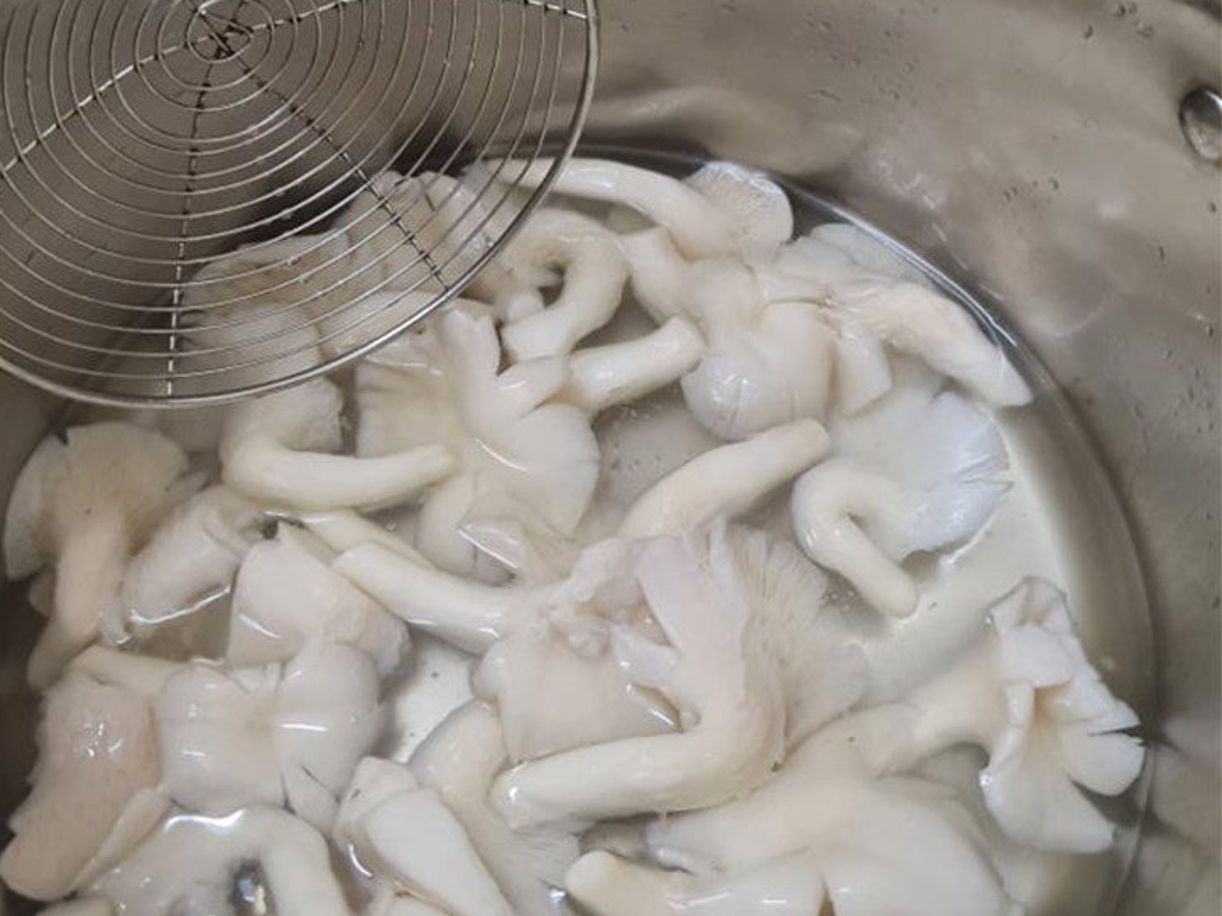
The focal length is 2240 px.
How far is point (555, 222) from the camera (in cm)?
46.6
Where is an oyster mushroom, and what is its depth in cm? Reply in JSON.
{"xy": [1009, 724], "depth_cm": 42.6}
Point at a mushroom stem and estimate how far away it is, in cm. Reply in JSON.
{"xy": [700, 901], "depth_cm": 40.7}
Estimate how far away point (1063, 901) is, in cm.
43.8
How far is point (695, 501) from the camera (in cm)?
43.7
